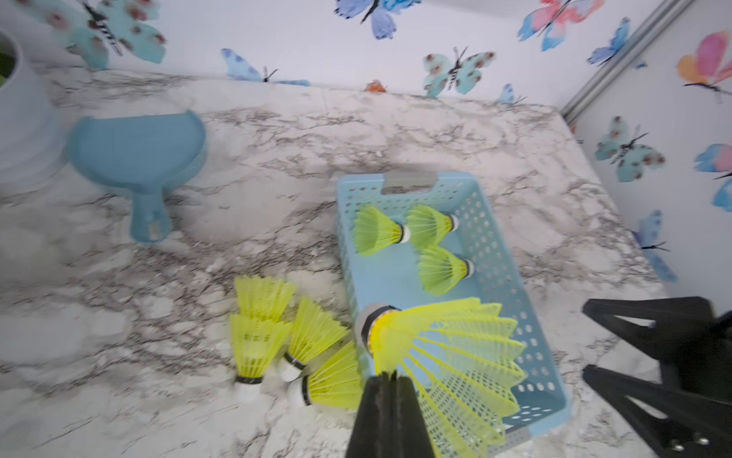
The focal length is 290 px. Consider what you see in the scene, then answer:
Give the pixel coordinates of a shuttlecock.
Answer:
(454, 354)

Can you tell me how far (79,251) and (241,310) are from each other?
0.621 feet

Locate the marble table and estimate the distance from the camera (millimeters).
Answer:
[96, 340], 309 millimeters

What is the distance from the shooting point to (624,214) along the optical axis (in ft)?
2.10

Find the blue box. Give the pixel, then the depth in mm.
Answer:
(494,237), 392 mm

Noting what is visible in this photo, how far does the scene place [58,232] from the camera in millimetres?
343

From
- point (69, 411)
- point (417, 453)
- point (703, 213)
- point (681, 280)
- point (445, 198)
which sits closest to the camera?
point (417, 453)

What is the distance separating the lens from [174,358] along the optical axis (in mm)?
316

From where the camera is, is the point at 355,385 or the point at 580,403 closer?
the point at 355,385

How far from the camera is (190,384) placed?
310 mm

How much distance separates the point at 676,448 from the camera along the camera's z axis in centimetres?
17.5

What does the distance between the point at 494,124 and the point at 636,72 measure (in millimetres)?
325

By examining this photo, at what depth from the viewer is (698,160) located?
514 mm

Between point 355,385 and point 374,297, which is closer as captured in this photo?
point 355,385

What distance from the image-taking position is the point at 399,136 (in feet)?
1.76

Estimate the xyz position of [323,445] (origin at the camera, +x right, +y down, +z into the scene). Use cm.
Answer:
(-4.3, 20.9, 31.1)

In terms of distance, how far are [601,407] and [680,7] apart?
69.5 cm

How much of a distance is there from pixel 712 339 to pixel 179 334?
1.535ft

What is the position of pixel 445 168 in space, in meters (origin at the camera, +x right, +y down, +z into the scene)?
(0.149, -0.103, 0.529)

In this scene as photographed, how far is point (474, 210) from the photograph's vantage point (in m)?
0.42
